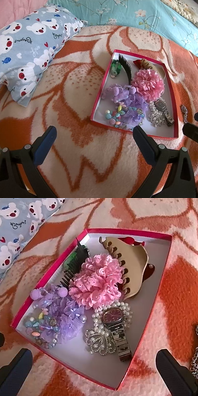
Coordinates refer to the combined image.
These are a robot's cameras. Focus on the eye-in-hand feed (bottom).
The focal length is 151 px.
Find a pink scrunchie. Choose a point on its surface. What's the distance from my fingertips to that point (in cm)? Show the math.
Where the fingertips would meet: pixel (94, 348), depth ~ 12.9 cm
Pink scrunchie: pixel (97, 283), depth ~ 21.1 cm
Ahead = object depth - fingertip depth = 21.1 - 12.9 = 8.2 cm
Right of the fingertips ~ 0.5 cm
Down from the fingertips ~ -6.9 cm
Straight-line distance = sqrt(ahead**2 + right**2 + down**2) = sqrt(8.2**2 + 0.5**2 + (-6.9)**2) = 10.7 cm
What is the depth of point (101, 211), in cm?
39.0
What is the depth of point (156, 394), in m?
0.150
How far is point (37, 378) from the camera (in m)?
0.196
